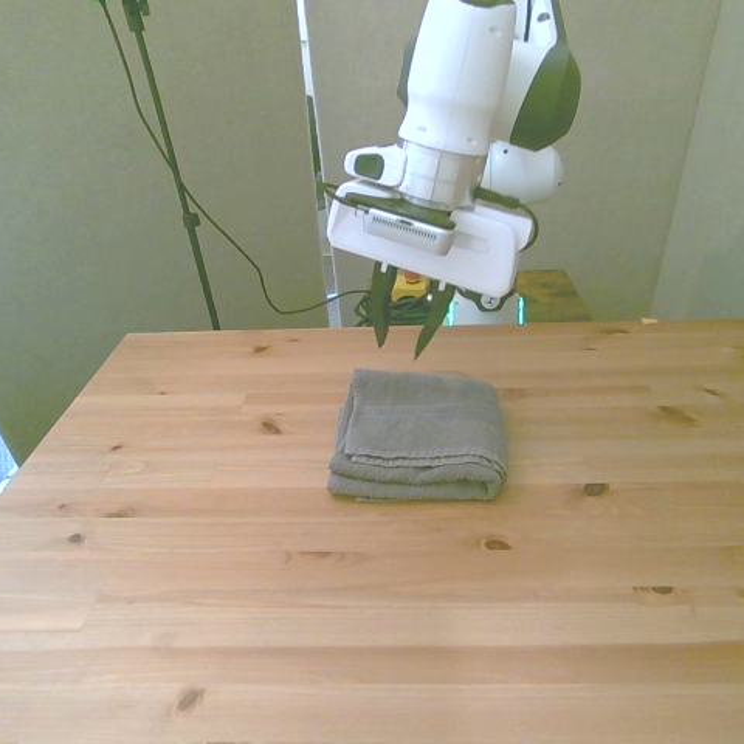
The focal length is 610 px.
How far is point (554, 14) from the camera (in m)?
0.655
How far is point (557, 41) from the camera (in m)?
0.635
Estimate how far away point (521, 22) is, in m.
0.693
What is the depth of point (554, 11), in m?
0.658
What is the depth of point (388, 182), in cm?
57.3
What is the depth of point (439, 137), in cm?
53.6
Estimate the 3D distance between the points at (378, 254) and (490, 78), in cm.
19.7
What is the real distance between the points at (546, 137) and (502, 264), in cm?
14.5
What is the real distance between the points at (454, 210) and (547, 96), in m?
0.144
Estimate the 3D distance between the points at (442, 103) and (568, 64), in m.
0.159
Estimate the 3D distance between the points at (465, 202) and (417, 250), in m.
0.068
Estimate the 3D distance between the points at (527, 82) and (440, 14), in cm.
12.4
